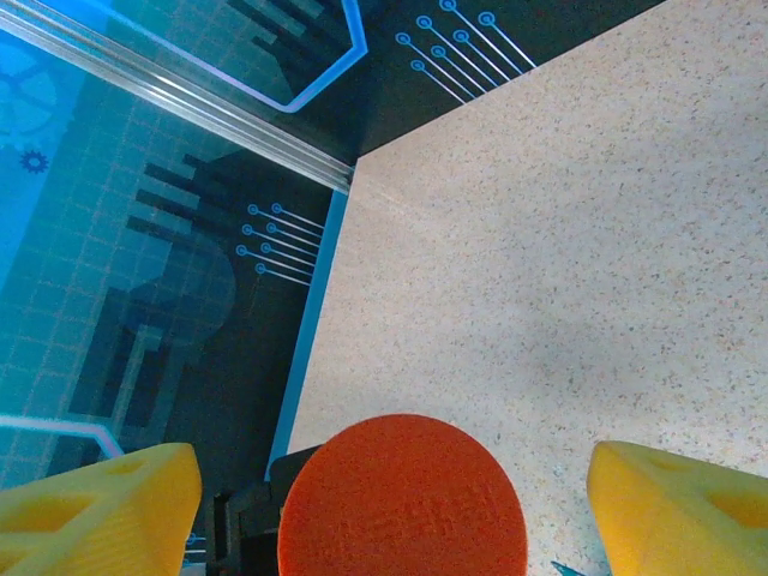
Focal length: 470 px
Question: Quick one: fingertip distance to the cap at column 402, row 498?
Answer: ~1.0 cm

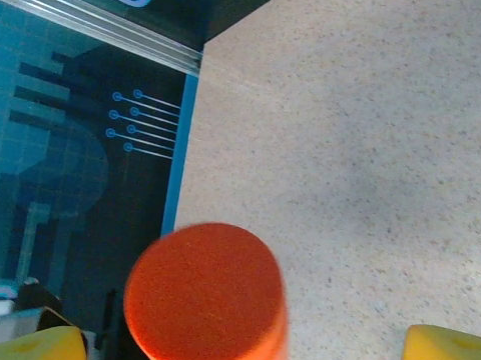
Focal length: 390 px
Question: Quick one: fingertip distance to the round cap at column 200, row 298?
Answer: ~3.1 cm

